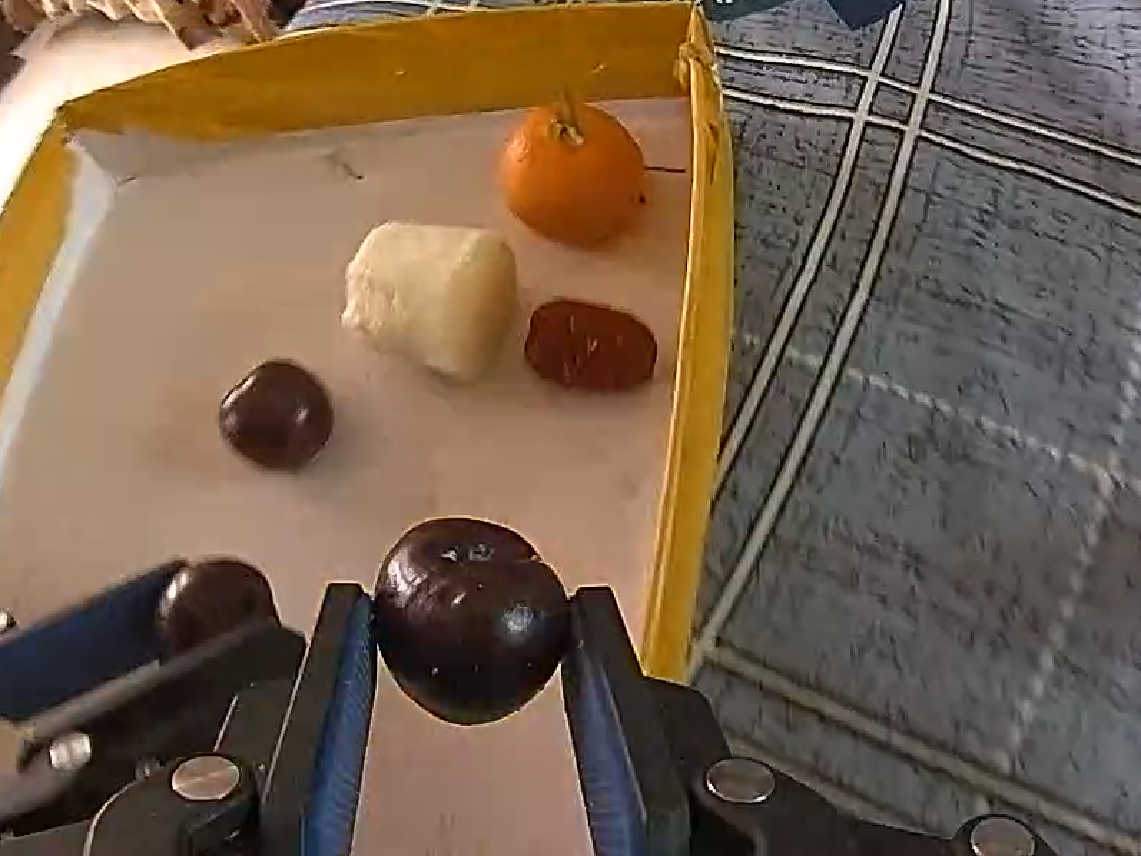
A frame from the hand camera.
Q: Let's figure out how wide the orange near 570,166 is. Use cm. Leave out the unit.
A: 4
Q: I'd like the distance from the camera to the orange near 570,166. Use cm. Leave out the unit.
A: 21
